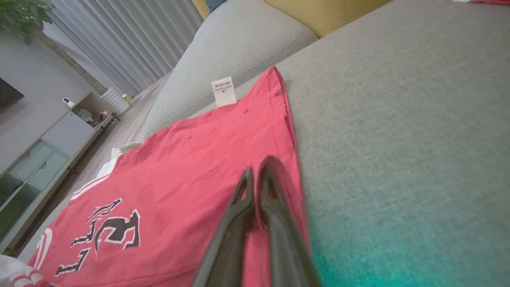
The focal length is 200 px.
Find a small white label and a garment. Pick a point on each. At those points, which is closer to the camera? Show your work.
Small white label: at (222, 85), depth ≈ 23.6 cm
Garment: at (128, 236), depth ≈ 17.0 cm
Comparison: 17.0 < 23.6
Closer: garment
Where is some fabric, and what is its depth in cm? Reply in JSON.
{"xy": [248, 36], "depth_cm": 55.6}
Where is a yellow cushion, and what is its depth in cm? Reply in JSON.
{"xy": [324, 15], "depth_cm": 41.3}
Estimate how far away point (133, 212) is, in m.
0.190
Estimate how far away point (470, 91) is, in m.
0.106
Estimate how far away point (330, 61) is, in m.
0.202
